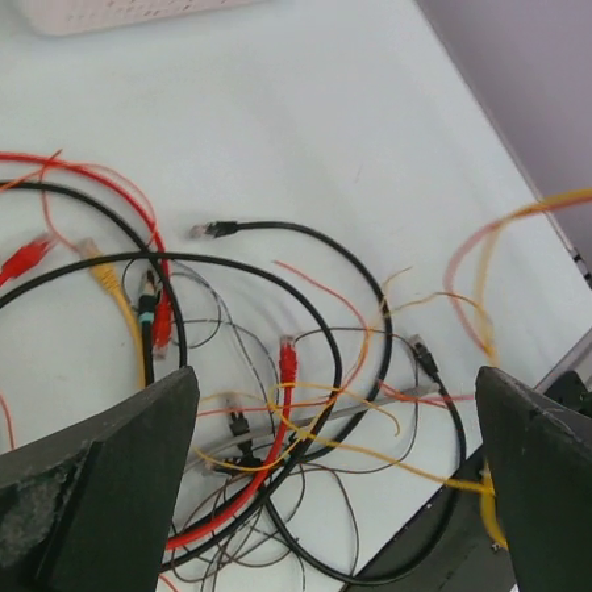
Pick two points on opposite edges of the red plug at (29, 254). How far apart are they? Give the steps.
Actual span: about 4.4 cm
Edges: (3, 273), (53, 239)
Apparent span = sqrt((53 - 3)^2 + (273 - 239)^2) = 60 px
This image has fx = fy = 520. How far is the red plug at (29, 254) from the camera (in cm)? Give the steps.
Distance from the camera = focal length * actual span / apparent span = 520 * 4.4 / 60 = 38.1 cm
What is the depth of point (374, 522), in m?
0.441
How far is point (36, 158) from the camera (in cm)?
38.4
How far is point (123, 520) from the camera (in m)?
0.099
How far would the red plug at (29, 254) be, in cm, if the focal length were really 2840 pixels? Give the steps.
Distance from the camera = focal length * actual span / apparent span = 2840 * 4.4 / 60 = 208.3 cm
